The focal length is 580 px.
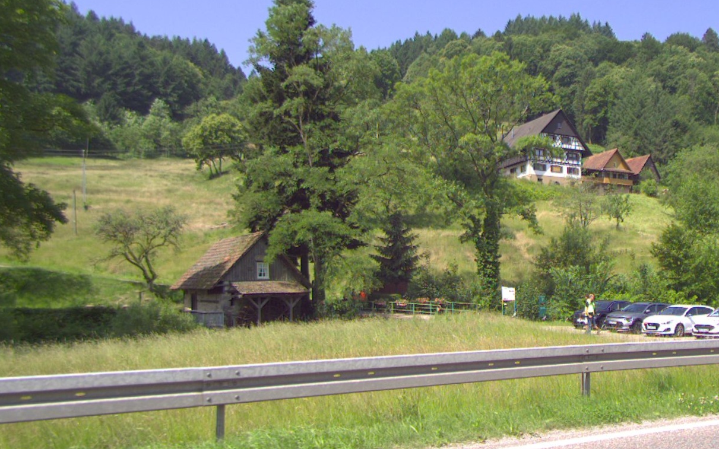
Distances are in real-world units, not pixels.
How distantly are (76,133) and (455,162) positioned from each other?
101 ft

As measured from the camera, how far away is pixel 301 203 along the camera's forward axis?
4601cm

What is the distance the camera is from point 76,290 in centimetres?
4977

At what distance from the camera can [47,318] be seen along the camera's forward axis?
3760cm

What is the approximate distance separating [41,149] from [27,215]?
17.9 ft

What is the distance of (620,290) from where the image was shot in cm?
3759

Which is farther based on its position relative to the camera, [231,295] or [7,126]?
[231,295]

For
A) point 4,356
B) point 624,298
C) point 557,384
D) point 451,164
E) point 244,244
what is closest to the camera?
point 557,384

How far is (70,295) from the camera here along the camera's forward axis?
49.1 meters

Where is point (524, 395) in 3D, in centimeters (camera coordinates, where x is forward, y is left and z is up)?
(919, -272, -269)

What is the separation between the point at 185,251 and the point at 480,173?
3390 centimetres

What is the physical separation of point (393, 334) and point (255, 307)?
69.7ft

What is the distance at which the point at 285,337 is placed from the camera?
66.8 feet

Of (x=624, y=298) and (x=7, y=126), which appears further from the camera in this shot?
(x=624, y=298)

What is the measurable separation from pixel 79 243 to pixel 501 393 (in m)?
63.0

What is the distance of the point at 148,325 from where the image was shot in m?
26.5

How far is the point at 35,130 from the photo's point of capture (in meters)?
35.2

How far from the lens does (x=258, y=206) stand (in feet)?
143

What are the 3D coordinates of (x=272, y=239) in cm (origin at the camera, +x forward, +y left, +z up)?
(3935, 551, -101)

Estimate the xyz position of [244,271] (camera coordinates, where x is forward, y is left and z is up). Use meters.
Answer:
(40.22, 7.51, -3.09)

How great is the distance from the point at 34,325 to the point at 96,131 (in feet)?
35.1

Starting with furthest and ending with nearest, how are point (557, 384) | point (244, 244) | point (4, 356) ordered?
point (244, 244) > point (4, 356) > point (557, 384)

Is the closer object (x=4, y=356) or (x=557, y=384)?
(x=557, y=384)
